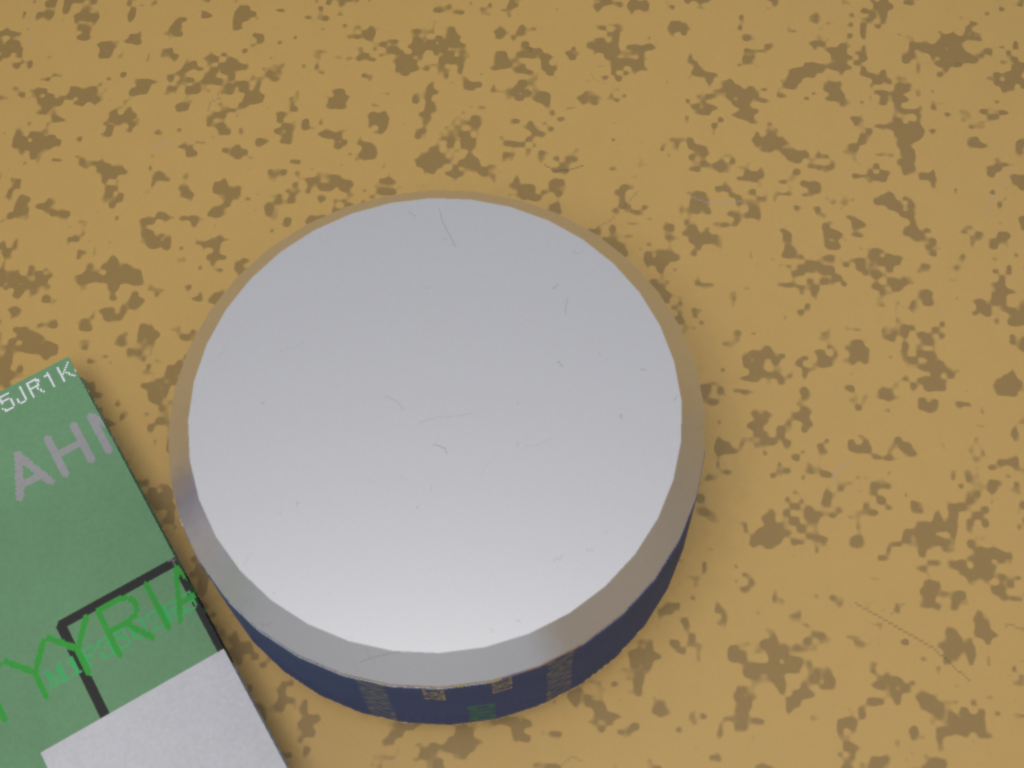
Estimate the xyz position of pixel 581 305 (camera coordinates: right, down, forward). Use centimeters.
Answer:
(1.1, -1.3, 24.9)

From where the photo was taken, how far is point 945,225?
294 millimetres

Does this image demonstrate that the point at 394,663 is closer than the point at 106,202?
Yes

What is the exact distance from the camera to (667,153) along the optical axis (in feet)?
0.990

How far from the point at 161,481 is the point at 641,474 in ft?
0.297

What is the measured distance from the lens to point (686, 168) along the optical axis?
300 mm

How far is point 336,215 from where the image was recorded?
0.259 meters

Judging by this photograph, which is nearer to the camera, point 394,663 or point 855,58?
point 394,663

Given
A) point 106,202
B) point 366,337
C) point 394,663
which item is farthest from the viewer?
point 106,202

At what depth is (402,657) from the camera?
226mm

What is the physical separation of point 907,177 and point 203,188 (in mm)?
136

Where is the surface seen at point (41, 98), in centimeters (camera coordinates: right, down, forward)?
(-9.4, -5.7, 31.0)

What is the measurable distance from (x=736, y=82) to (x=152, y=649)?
156 millimetres

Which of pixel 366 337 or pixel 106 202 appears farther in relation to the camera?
pixel 106 202

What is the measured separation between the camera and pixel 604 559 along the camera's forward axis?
0.759 ft

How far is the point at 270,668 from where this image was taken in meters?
0.261

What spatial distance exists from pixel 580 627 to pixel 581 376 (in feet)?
0.131

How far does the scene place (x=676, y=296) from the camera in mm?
289

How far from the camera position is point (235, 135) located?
0.305 metres

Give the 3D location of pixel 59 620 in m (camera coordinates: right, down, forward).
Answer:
(-0.074, 0.039, 0.255)

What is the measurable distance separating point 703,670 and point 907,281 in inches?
3.32

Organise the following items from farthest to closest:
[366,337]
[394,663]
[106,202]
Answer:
[106,202] → [366,337] → [394,663]

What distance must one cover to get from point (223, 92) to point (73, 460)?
85 millimetres
